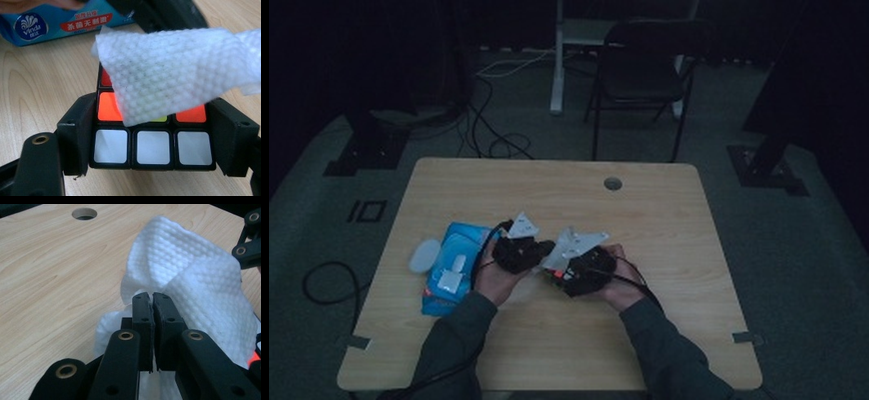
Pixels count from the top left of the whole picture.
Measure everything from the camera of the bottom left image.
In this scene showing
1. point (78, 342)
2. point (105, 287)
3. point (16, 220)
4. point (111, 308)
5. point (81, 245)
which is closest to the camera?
point (78, 342)

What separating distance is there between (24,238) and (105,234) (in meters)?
0.135

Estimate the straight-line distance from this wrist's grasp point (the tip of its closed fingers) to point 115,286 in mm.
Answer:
137

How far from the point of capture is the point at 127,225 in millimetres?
338

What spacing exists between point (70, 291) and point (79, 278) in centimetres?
2.5

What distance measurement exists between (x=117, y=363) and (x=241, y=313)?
0.065 metres

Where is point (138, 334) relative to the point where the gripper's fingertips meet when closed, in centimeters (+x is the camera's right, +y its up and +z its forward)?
(-0.9, -0.5, -4.3)

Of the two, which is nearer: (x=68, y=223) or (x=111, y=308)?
(x=111, y=308)

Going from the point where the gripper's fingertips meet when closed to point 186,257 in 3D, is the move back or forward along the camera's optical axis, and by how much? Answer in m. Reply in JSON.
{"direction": "back", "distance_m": 0.017}

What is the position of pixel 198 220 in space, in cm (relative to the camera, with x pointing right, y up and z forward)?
(14.3, 17.0, 36.7)

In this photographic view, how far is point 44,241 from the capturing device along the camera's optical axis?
0.963 feet

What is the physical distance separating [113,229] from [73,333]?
0.214m

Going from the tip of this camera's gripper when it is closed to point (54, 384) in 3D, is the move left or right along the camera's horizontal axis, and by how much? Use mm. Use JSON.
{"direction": "left", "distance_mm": 34}

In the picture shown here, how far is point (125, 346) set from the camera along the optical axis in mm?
64

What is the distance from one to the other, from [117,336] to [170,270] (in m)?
0.050

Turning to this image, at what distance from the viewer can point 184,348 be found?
0.064 meters

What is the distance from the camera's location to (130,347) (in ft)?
0.208

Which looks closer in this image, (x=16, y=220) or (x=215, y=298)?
(x=215, y=298)

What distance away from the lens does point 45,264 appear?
262mm

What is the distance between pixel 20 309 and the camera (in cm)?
21.4

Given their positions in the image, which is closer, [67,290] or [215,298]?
[215,298]

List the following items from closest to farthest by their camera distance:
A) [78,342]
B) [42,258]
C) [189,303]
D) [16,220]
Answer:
[189,303], [78,342], [42,258], [16,220]

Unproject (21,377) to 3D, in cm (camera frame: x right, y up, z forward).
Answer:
(-10.4, -7.2, 16.9)

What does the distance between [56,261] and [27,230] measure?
0.339ft

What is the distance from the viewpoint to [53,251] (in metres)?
0.281

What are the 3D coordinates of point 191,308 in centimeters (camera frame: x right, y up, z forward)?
(2.9, -0.3, 8.5)

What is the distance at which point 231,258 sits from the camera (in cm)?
9.5
